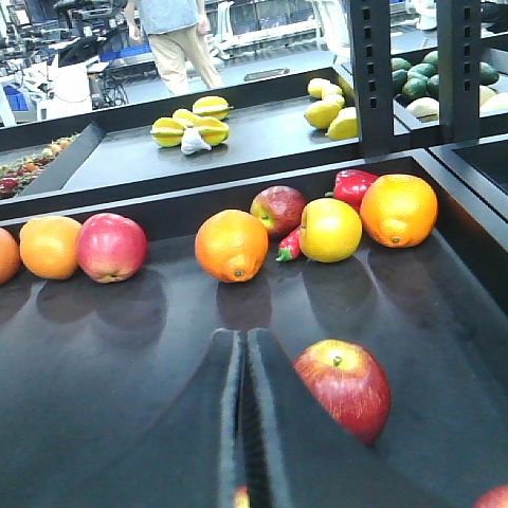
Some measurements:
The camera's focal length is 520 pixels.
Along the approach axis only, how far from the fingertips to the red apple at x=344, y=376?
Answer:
Approximately 22 cm.
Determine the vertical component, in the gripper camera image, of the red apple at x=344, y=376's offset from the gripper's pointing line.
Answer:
Down: 16 cm.
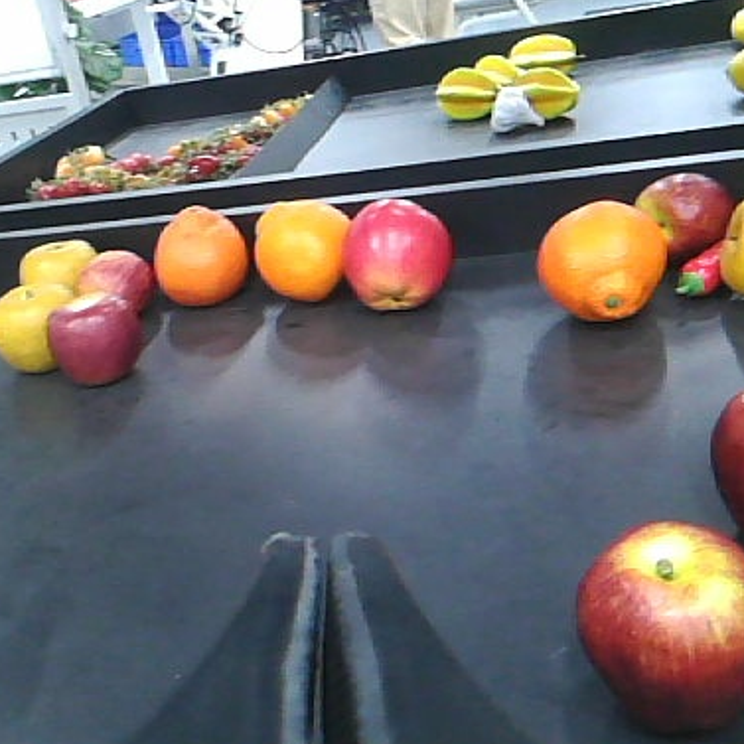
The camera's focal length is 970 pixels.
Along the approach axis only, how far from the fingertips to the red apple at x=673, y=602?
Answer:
Approximately 22 cm.
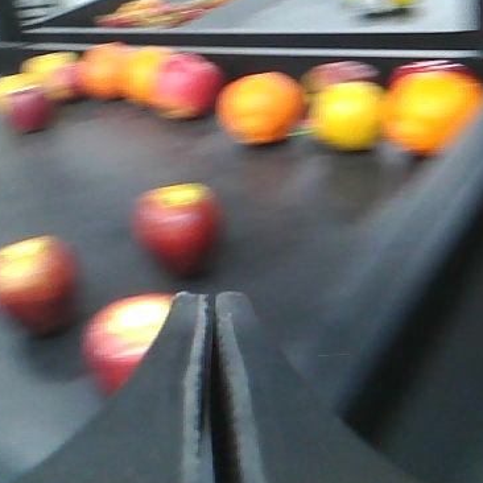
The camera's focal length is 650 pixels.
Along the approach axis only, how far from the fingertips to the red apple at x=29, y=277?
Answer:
Approximately 36 cm.
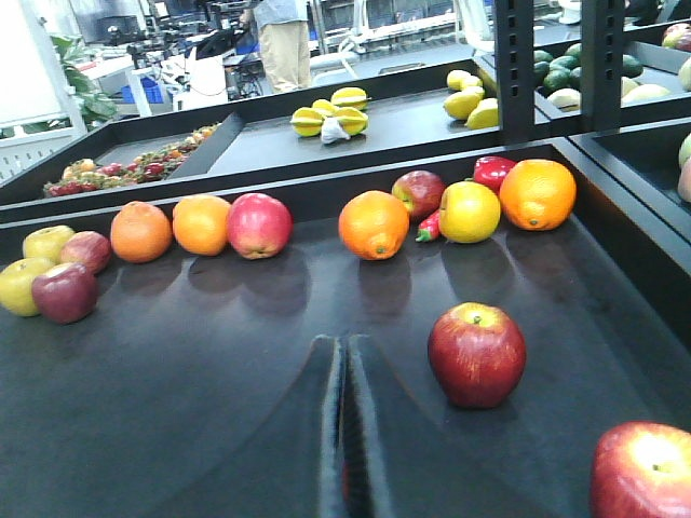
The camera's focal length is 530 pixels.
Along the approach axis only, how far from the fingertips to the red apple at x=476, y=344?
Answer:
Approximately 26 cm.
